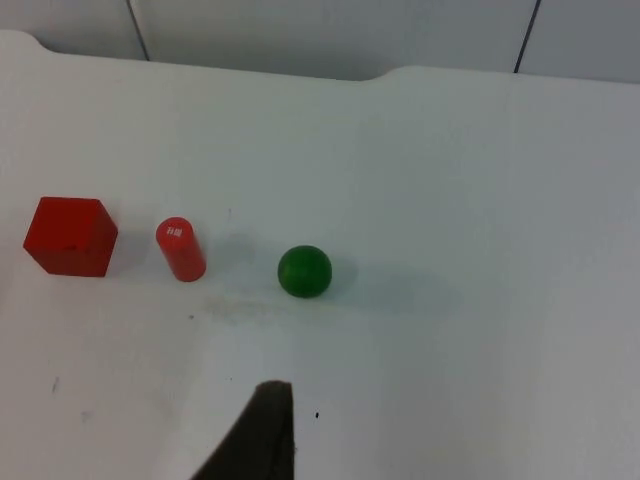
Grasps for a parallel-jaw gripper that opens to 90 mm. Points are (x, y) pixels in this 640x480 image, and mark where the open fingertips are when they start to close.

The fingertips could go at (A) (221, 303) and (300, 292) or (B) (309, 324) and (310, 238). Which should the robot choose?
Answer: B

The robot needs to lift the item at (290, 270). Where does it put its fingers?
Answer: [[265, 283], [343, 276]]

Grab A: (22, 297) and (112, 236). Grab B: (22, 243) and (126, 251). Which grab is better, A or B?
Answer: B

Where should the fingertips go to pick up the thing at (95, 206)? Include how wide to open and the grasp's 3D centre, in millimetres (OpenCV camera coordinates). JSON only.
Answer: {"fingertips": [[86, 289], [113, 201]], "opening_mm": 87, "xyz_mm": [-184, -11, 517]}

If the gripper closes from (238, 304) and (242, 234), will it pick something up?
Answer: No

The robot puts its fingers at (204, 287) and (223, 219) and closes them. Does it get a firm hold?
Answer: No

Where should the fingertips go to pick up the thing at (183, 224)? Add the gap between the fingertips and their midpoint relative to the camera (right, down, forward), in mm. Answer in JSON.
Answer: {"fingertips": [[152, 264], [211, 240]], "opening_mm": 51, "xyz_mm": [-112, -4, 499]}

